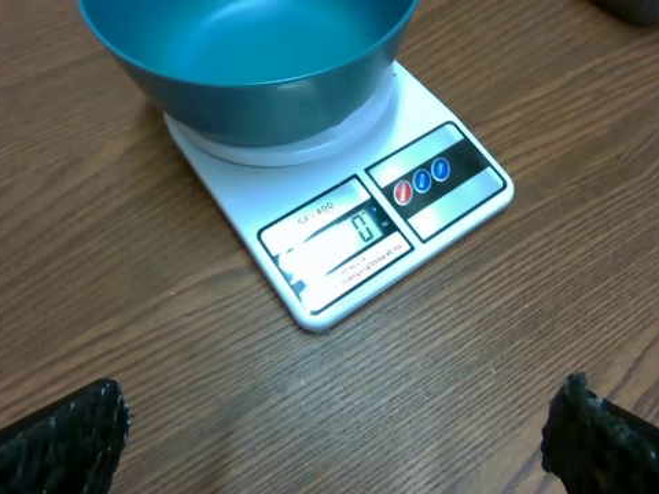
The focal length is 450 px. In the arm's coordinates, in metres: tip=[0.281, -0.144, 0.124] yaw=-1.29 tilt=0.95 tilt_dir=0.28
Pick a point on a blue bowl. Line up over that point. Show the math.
Blue bowl: pixel (258, 69)
Going straight down, the gripper lands at: (339, 450)
Gap right in the image ≈ -0.053 m
Gap up in the image ≈ 0.206 m
Image right, in the arm's axes = (cos(yaw), sin(yaw)) = (cos(-1.29), sin(-1.29)) = (0.277, -0.961)
Image up, in the arm's axes = (-sin(yaw), cos(yaw)) = (0.961, 0.277)
Move = gap right · image right + gap up · image up = -0.053 · (0.277, -0.961) + 0.206 · (0.961, 0.277) = (0.183, 0.108) m
Target = tip + move = (0.281, -0.144) + (0.183, 0.108) = (0.464, -0.036) m
Distance to move = √(0.183² + 0.108²) = 0.212 m
Lined up already (within 0.02 m)? 0.212 ≥ 0.02, so no
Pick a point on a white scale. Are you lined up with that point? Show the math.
White scale: pixel (348, 203)
Going straight down, the gripper lands at: (339, 450)
Gap right in the image ≈ 0.003 m
Gap up in the image ≈ 0.124 m
Image right, in the arm's axes = (cos(yaw), sin(yaw)) = (cos(-1.29), sin(-1.29)) = (0.277, -0.961)
Image up, in the arm's axes = (-sin(yaw), cos(yaw)) = (0.961, 0.277)
Move = gap right · image right + gap up · image up = 0.003 · (0.277, -0.961) + 0.124 · (0.961, 0.277) = (0.120, 0.031) m
Target = tip + move = (0.281, -0.144) + (0.120, 0.031) = (0.401, -0.113) m
Distance to move = √(0.120² + 0.031²) = 0.124 m
Lined up (within 0.02 m)? 0.124 ≥ 0.02, so no
